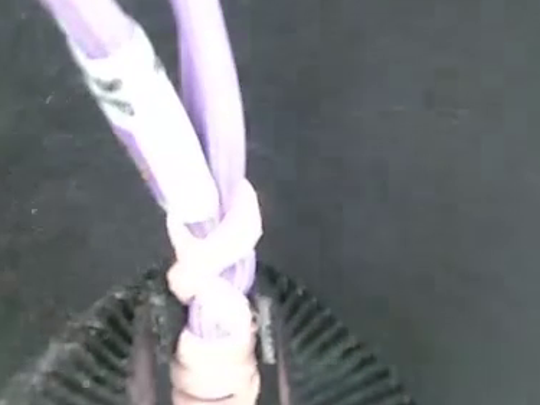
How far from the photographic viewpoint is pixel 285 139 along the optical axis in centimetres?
19.2

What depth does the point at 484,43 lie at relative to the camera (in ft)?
0.665

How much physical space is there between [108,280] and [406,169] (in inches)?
3.80

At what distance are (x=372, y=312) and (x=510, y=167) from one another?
0.067 m

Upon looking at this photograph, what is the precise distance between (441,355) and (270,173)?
0.089m

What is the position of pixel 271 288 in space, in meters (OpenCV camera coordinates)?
(0.000, 0.016, 0.121)

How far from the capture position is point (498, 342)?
0.226 metres

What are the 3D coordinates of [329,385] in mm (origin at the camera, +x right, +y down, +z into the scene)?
(9, 28, 100)

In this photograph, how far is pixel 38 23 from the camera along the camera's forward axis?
16.7cm

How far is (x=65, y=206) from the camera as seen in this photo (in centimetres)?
17.7

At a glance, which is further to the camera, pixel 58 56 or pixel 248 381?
pixel 58 56

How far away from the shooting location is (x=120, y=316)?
0.363 ft

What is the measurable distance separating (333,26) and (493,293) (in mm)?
106

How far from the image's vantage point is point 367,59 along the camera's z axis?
0.634 ft

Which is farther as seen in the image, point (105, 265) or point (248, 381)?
point (105, 265)

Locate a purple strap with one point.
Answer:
[199,205]

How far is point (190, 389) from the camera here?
120 mm
